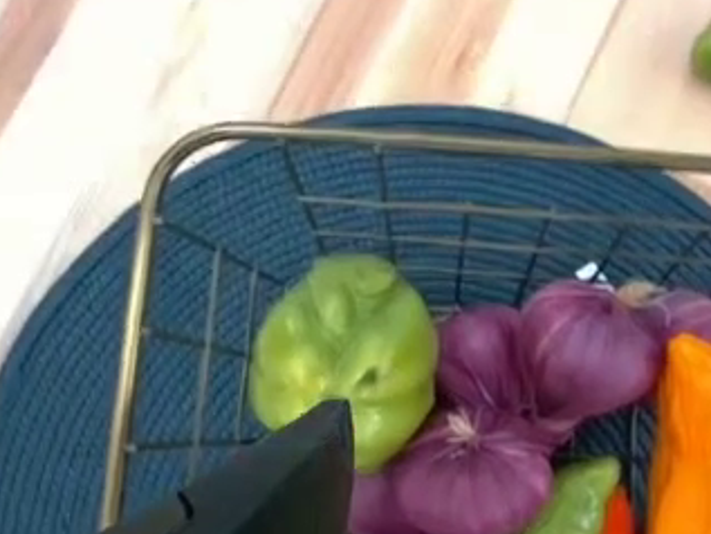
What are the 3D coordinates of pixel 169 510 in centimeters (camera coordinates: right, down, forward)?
(-1.8, 2.4, 7.4)

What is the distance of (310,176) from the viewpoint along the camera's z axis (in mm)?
326

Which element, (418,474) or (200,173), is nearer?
(418,474)

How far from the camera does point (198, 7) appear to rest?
1.148 feet

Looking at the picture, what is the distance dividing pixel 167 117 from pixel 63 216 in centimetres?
6.1

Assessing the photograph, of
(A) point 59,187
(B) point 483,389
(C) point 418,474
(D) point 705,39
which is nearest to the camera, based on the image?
(C) point 418,474

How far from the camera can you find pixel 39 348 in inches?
12.67

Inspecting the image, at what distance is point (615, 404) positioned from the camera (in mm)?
226

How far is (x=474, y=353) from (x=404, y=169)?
0.103 meters

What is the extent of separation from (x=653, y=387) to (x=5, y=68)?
1.007 ft

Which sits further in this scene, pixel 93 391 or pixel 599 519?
pixel 93 391

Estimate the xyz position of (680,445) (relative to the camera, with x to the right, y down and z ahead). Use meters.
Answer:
(0.109, 0.060, 0.228)

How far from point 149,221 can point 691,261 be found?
8.75 inches

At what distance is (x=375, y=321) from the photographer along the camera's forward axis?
21.4cm

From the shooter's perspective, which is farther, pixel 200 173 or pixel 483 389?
pixel 200 173

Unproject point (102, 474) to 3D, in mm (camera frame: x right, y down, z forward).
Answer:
(-101, 85, 309)

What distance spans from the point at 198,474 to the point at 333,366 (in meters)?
0.124

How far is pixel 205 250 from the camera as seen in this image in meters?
0.323

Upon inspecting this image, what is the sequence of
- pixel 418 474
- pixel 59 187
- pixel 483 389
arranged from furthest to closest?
pixel 59 187 → pixel 483 389 → pixel 418 474

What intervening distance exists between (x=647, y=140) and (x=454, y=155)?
0.088 meters

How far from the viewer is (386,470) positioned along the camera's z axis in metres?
0.228

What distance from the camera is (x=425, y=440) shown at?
0.736 ft

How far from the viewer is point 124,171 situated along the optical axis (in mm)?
337
